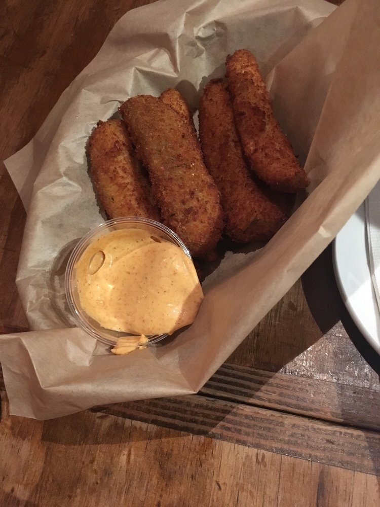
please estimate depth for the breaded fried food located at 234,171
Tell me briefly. About 32 cm from the camera.
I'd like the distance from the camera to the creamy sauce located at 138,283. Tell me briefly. Depth: 30 cm.
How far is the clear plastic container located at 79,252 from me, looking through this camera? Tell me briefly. Depth: 31 cm.
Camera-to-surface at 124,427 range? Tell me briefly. Looks like 30 cm.
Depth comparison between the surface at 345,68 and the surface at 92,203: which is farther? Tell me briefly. Probably the surface at 92,203.
